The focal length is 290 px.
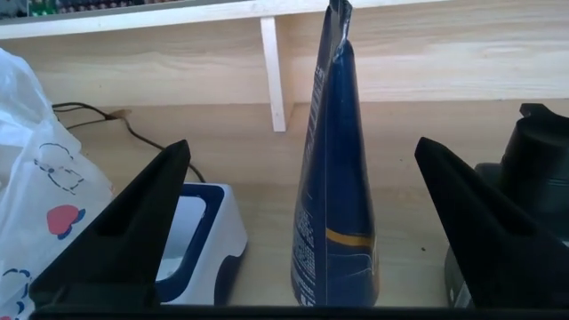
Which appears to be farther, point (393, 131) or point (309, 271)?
point (393, 131)

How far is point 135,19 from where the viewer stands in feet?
1.181

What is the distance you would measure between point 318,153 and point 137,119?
0.485m

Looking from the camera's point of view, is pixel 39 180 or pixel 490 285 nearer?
pixel 490 285

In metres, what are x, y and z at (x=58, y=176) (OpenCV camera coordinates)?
(-0.201, 0.015, 0.255)

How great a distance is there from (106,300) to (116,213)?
0.091 feet

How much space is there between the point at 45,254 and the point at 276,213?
0.192m

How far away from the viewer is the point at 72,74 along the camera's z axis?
549mm

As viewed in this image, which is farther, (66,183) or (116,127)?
(116,127)

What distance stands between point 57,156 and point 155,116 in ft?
0.799

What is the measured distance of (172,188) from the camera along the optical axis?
0.323ft

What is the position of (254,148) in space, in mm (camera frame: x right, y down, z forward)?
(-38, -15, 378)

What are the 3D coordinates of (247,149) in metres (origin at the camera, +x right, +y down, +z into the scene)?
(-0.047, -0.013, 0.377)

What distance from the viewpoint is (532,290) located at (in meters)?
0.065

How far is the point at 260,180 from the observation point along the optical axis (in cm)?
32.5

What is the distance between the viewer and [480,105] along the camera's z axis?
380 mm

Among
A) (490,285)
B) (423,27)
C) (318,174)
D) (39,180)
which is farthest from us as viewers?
(423,27)

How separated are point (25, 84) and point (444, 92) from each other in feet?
1.620

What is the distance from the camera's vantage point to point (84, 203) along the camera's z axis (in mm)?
258

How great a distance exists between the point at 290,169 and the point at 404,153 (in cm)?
13.0

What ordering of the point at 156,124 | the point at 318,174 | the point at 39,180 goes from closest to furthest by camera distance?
the point at 318,174, the point at 39,180, the point at 156,124

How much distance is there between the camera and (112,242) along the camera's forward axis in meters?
0.071

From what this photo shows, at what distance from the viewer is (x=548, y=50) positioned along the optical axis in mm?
322
